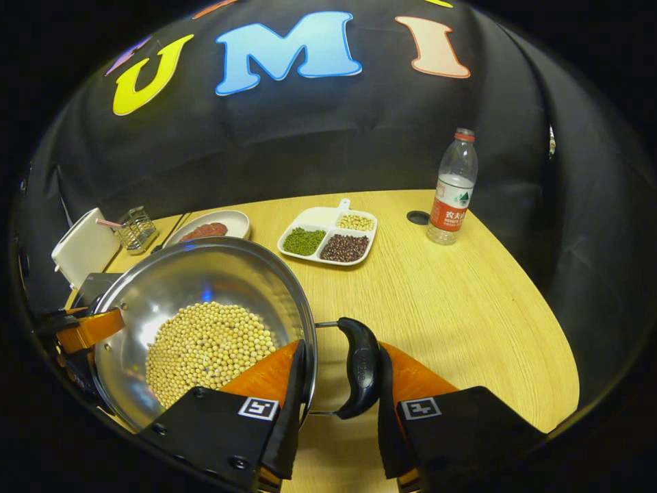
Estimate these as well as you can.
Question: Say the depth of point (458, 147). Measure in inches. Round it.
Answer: 10

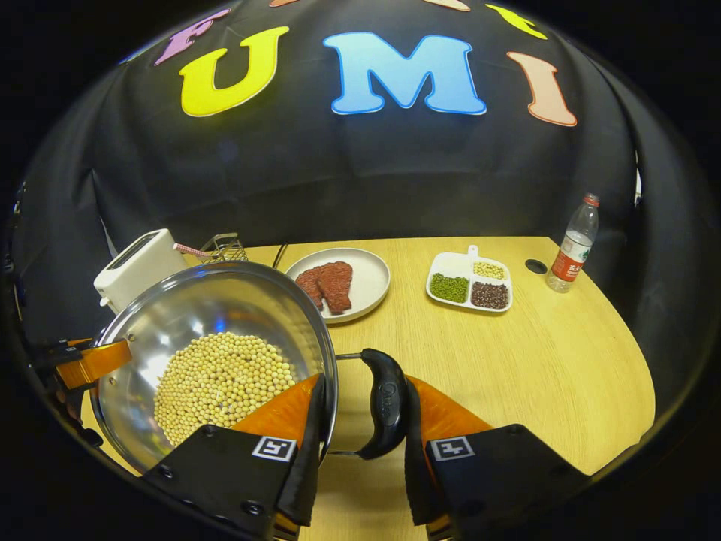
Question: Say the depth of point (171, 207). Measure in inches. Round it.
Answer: 21

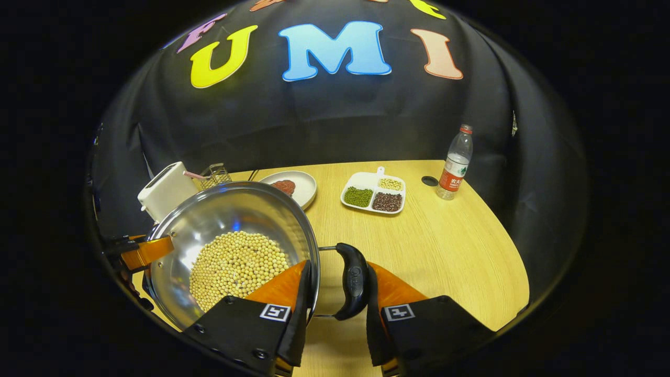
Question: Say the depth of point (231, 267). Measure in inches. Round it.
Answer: 7

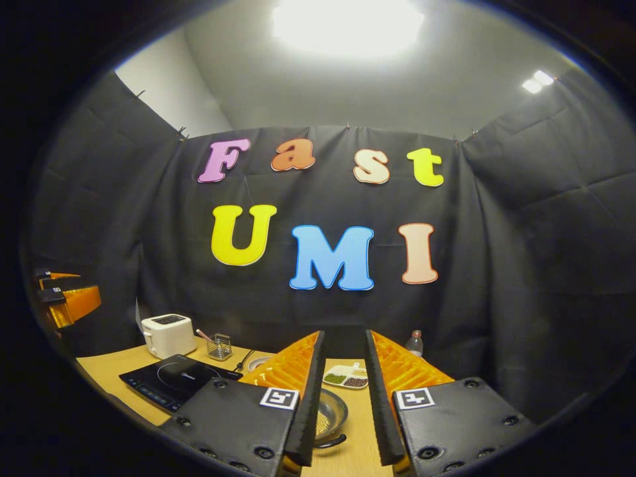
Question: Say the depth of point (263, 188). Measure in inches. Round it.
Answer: 42

